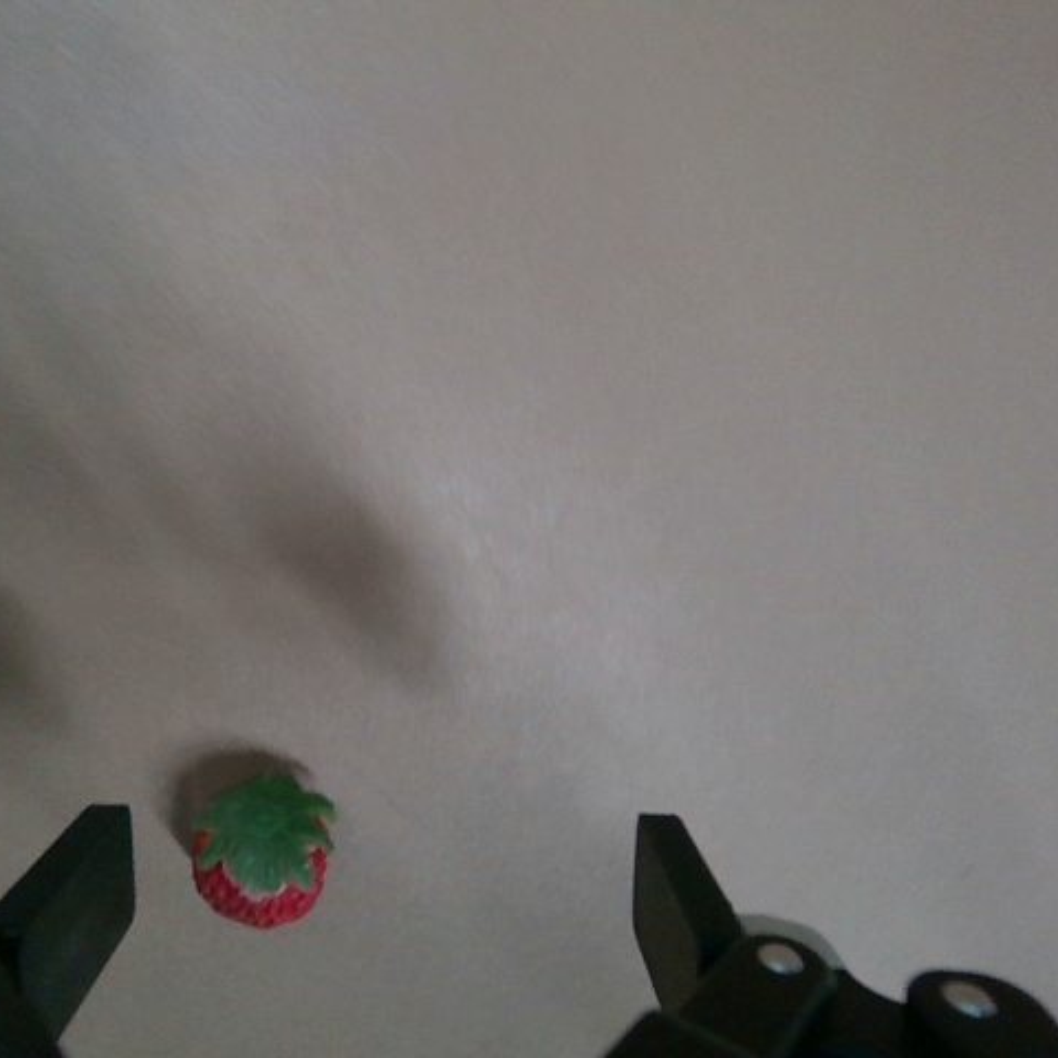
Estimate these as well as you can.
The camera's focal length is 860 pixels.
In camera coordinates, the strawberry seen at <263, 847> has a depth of 18.3 centimetres.
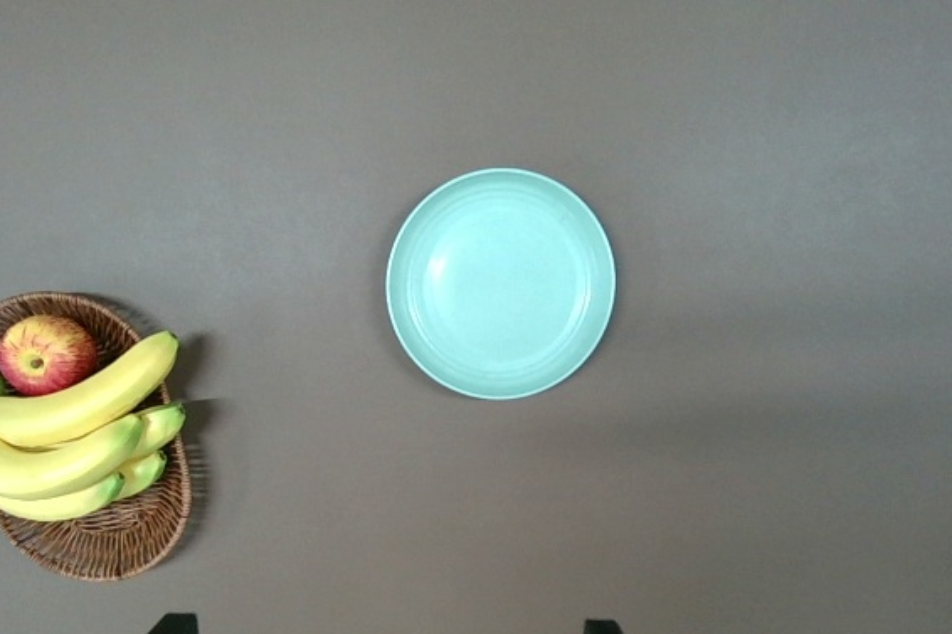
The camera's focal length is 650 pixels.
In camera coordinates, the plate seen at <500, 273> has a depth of 58.3 centimetres.
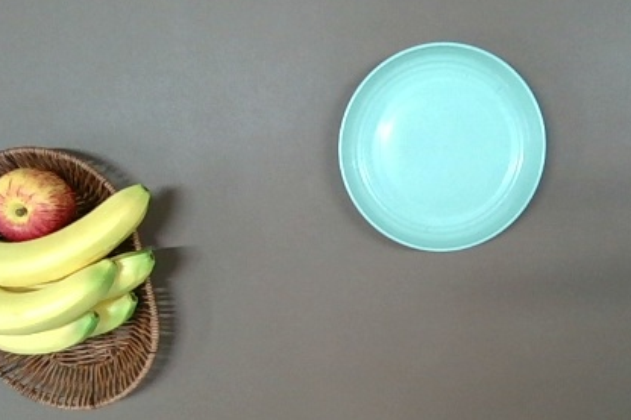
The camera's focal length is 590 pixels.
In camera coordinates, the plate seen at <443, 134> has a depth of 58.1 centimetres.
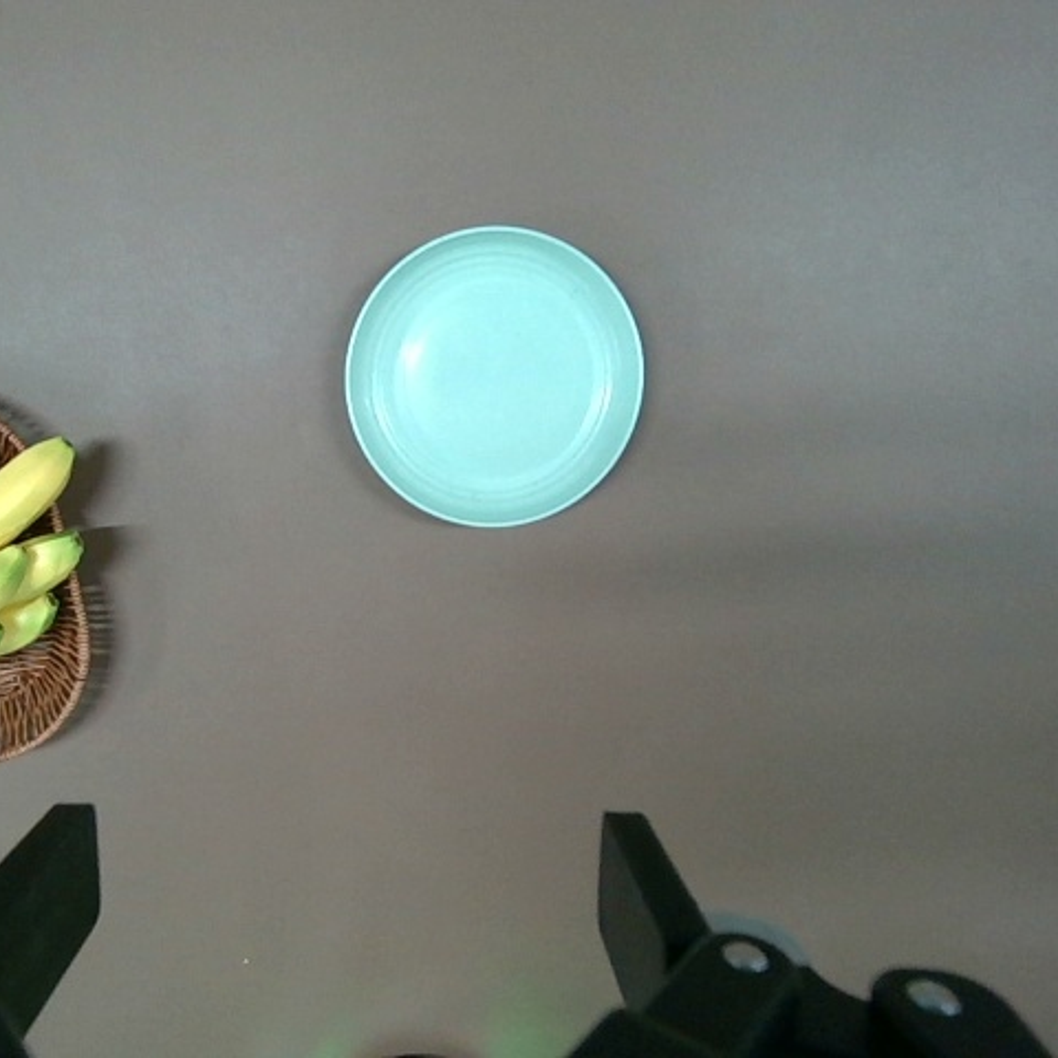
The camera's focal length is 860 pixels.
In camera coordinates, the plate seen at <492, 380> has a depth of 58.9 centimetres.
